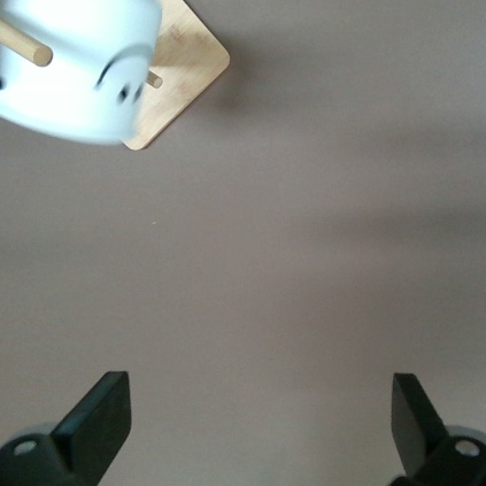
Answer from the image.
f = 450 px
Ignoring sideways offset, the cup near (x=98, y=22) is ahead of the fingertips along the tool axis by 8.4cm.
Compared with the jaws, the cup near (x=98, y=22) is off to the left.
